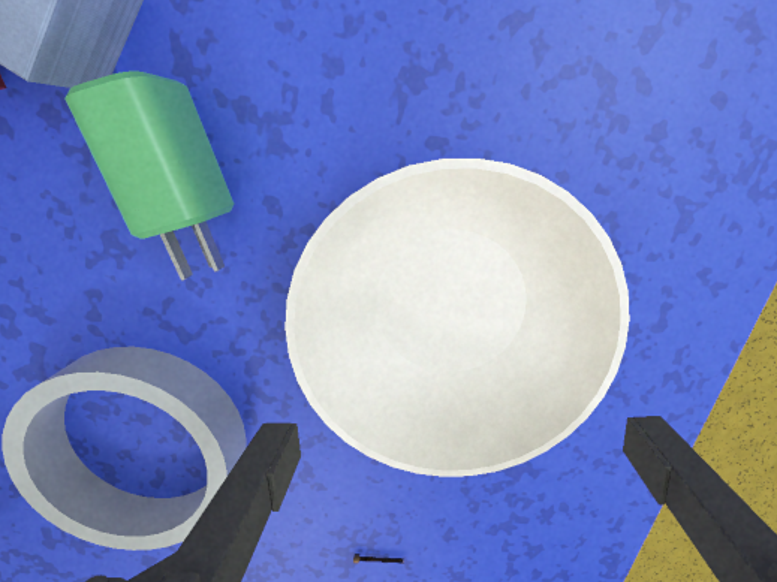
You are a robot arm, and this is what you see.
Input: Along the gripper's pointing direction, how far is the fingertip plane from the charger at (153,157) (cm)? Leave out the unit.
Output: 2.6
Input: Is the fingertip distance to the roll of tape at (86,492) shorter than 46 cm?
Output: yes
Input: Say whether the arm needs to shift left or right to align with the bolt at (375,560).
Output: left
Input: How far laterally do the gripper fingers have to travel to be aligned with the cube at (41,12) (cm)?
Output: left: 11.8
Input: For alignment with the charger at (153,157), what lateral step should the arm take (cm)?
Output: left: 9.5
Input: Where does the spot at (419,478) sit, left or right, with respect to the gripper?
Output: left
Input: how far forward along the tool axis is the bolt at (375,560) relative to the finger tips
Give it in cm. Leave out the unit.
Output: 6.7
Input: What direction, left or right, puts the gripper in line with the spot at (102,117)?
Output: left
